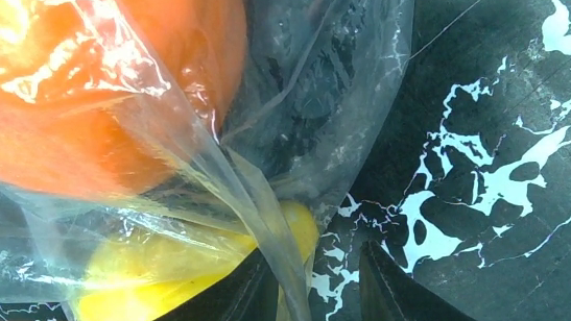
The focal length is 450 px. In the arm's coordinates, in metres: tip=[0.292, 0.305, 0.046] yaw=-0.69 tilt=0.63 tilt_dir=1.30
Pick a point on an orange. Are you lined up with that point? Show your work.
Orange: pixel (18, 70)
Going straight down, the gripper lands at: (340, 215)
Error right in the image ≈ -0.053 m
Error up in the image ≈ 0.058 m
Image right, in the arm's axes = (cos(yaw), sin(yaw)) = (cos(-0.69), sin(-0.69)) = (0.771, -0.637)
Image up, in the arm's axes = (-sin(yaw), cos(yaw)) = (0.637, 0.771)
Move = error right × image right + error up × image up = -0.053 × (0.771, -0.637) + 0.058 × (0.637, 0.771) = (-0.004, 0.078) m
Target = tip + move = (0.292, 0.305) + (-0.004, 0.078) = (0.288, 0.383) m
Length of the move = √((-0.004)² + 0.078²) = 0.078 m
Lined up (within 0.02 m)? 0.078 ≥ 0.02, so no
